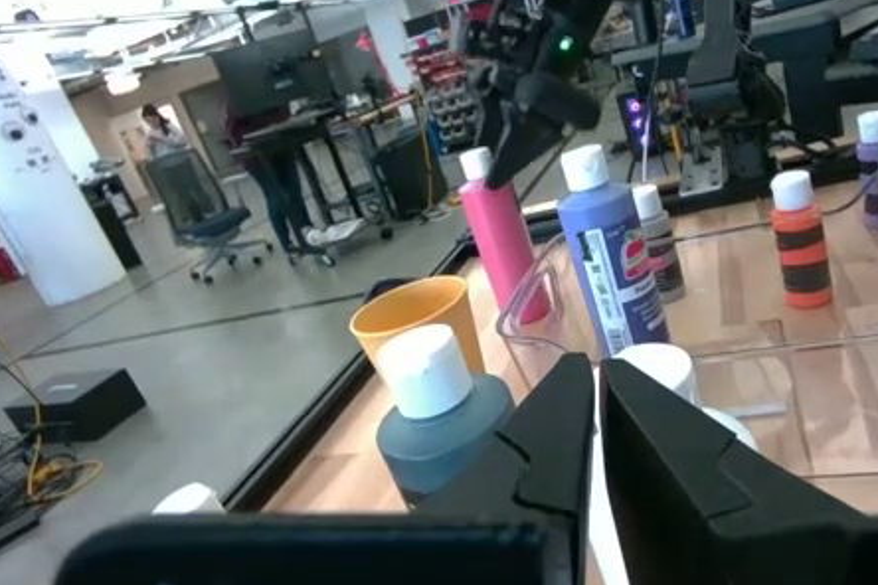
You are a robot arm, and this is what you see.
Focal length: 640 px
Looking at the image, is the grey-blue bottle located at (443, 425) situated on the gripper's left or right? Left.
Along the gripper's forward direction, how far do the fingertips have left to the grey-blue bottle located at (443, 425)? 9.5 cm.
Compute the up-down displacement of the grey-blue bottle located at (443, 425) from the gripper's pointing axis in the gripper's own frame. Down 7.2 cm.
